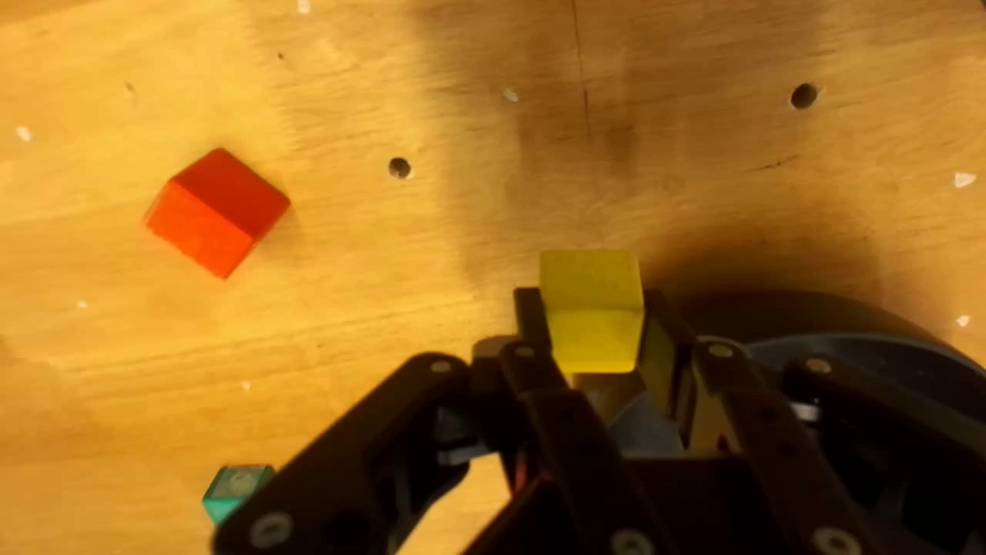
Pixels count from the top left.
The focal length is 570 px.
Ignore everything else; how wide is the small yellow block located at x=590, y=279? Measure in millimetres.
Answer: 27
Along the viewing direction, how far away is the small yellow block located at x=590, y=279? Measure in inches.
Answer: 6.4
